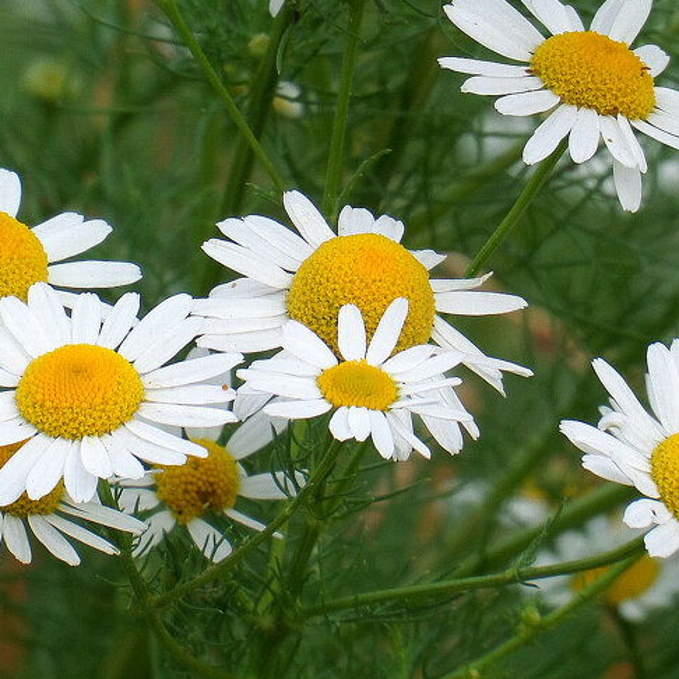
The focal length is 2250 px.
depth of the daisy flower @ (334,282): 8.8 inches.
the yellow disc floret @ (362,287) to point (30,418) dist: 1.4 inches.
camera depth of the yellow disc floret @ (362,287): 8.8 inches.
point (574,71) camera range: 9.1 inches.
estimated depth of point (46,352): 8.6 inches.
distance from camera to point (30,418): 8.5 inches.
